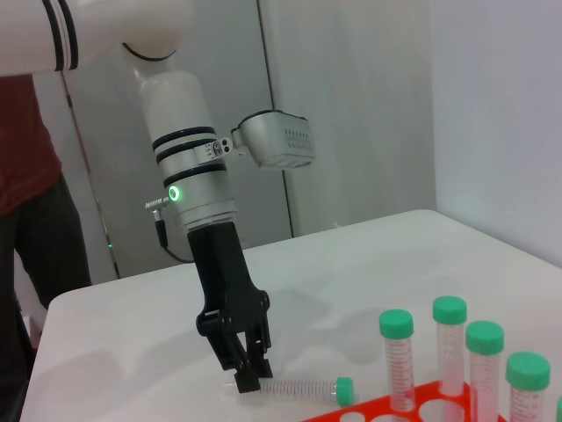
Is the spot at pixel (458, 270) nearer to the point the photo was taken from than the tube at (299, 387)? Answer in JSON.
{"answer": false}
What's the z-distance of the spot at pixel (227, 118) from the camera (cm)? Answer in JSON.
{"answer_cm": 227.3}
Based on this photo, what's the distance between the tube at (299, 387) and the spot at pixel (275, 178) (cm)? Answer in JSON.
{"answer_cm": 193.8}
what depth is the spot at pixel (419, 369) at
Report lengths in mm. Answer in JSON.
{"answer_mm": 503}
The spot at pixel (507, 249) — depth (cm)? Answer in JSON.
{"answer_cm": 73.6}
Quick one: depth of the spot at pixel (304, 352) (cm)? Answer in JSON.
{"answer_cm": 55.1}
